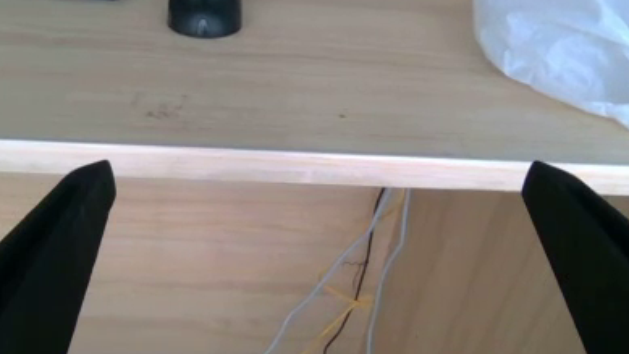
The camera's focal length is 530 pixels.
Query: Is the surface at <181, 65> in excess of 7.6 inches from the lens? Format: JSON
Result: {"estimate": true}
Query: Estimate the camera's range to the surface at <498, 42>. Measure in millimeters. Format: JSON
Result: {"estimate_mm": 354}
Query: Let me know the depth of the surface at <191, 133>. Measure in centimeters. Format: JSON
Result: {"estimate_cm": 26.5}
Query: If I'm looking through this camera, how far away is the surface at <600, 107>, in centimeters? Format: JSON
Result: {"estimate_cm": 31.1}
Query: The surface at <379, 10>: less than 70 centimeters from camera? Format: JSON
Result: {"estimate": true}
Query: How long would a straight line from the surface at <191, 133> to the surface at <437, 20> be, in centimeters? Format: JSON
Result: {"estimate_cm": 25.6}
